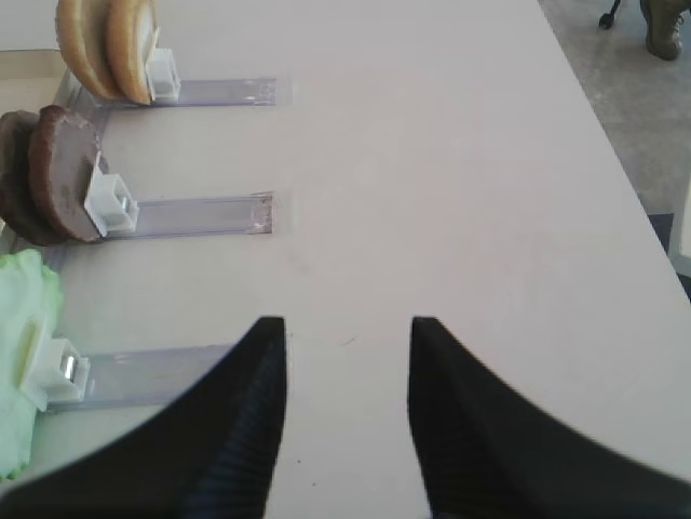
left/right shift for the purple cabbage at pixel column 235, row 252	no purple cabbage in view
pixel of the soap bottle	not in view
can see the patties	yes
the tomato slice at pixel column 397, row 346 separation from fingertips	tomato slice not found
